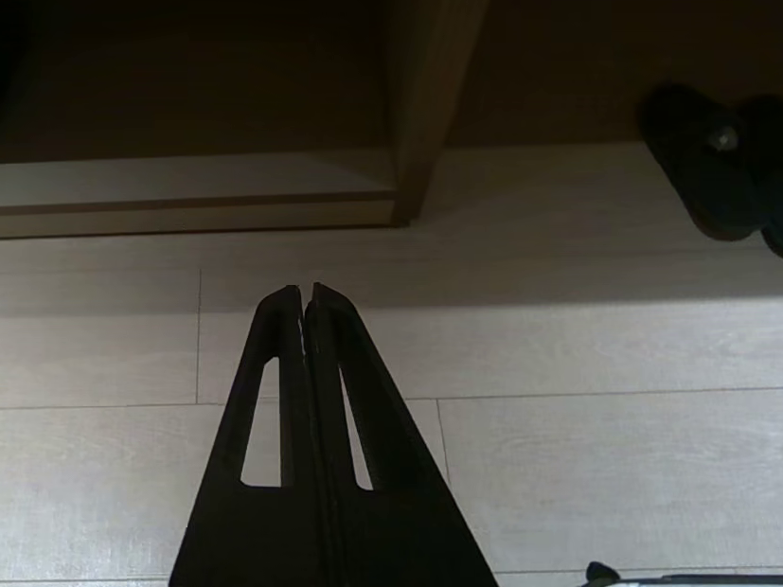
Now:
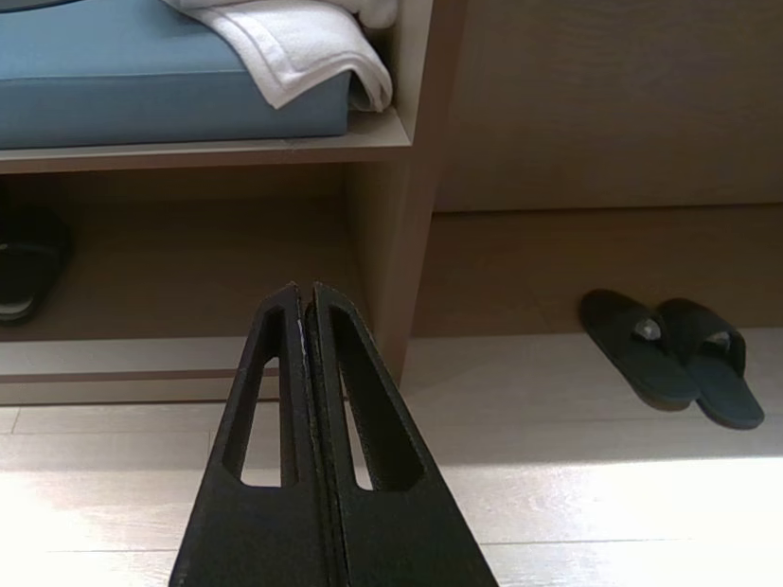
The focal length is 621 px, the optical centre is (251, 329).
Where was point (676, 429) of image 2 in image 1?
[730, 263]
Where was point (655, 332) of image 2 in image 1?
[731, 143]
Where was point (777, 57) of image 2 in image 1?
out of view
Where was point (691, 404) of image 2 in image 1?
[754, 233]
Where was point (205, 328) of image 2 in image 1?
[192, 143]
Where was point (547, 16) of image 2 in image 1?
out of view
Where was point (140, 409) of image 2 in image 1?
[121, 242]
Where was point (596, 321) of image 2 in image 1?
[659, 129]
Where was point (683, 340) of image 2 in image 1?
[763, 153]
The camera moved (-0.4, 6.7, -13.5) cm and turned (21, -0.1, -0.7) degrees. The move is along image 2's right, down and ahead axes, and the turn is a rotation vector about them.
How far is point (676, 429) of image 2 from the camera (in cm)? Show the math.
In image 1: (730, 263)
Lens distortion: small
Corrected for the turn = (730, 263) rotated by (-21, 0.1, 0.7) degrees = (746, 501)
Shift in y = 501 - 429 = 72 px
Pixels from centre = 501 - 329 = 172 px
Depth = (focal length × move down - pixels from centre × move ahead) / shift = (621 × 6.7 - 172 × (-13.5)) / 72 = (4160.7 - (-2322)) / 72 = 6482.7 / 72 = 90.0 cm
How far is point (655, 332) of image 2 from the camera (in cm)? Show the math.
In image 1: (731, 143)
Lens distortion: small
Corrected for the turn = (731, 143) rotated by (-21, 0.1, 0.7) degrees = (715, 382)
Shift in x = 715 - 655 = 60 px
Pixels from centre = 715 - 251 = 464 px
Depth = (focal length × move right - pixels from centre × move ahead) / shift = (621 × (-0.4) - 464 × (-13.5)) / 60 = (-248.4 - (-6264)) / 60 = 6015.6 / 60 = 100.3 cm
